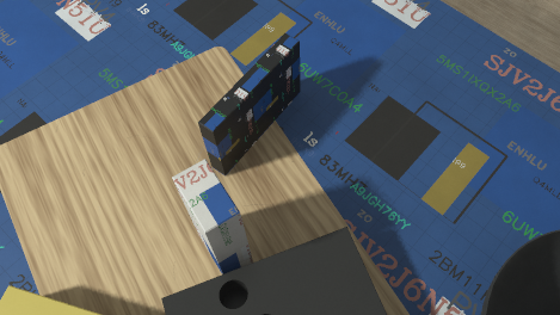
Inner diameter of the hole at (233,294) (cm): 2.1
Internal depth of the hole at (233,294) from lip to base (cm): 2.5
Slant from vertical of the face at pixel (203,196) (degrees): 90
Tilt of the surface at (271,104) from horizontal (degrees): 90
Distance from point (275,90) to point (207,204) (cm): 15.3
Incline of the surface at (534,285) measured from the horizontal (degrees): 50
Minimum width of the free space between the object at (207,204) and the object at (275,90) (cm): 4.0
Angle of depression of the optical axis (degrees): 62
